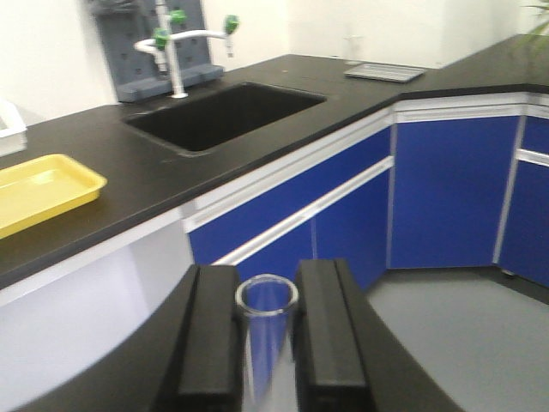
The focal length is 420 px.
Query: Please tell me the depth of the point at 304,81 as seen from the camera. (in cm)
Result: ~147 cm
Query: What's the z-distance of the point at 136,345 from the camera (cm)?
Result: ~8 cm
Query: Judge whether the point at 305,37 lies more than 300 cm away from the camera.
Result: No
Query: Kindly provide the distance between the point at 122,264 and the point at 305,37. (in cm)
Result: ~122 cm
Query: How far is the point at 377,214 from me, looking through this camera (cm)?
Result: ~143 cm
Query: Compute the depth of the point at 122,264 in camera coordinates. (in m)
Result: ~1.16 m
